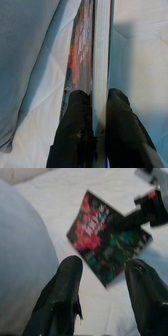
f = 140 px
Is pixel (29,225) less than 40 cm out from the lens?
Yes.
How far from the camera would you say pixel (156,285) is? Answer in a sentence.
As far as I can tell, pixel (156,285) is 6.5 cm from the camera.
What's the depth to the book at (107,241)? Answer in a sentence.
The camera's distance to the book at (107,241) comes out to 32.5 cm.
